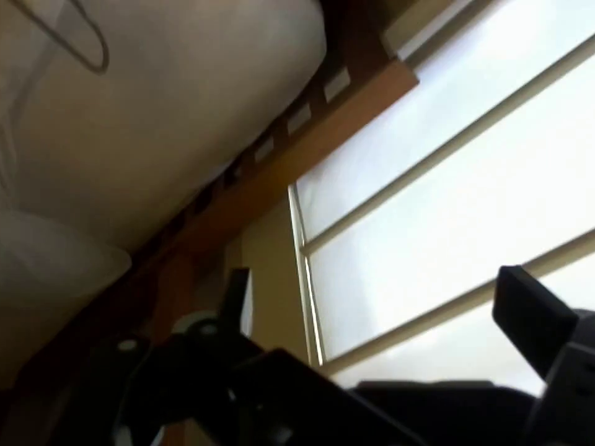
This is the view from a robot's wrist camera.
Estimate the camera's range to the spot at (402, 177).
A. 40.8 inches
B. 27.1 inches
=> B
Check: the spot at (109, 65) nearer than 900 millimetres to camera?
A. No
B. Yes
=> B
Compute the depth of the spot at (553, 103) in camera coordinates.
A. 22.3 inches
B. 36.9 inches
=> A
